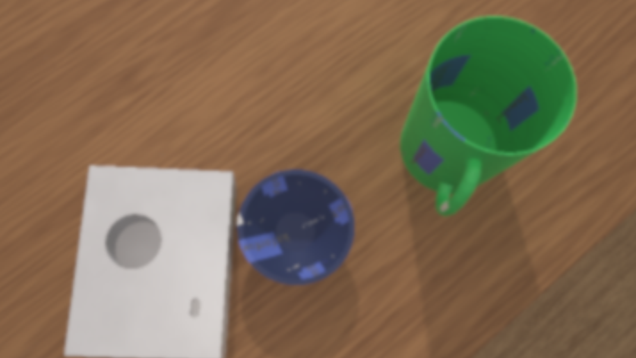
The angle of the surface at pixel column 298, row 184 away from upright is 43°.
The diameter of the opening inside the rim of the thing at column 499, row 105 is 3.7in.
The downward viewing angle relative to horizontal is 74°.
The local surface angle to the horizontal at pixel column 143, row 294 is 0°.
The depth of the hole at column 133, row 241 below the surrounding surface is 1.1in.
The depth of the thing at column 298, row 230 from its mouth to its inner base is 1.0in.
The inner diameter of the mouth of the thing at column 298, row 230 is 3.1in.
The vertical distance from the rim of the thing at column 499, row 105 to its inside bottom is 4.9in.
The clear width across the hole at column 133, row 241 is 1.6in.
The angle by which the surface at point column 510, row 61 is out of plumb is 3°.
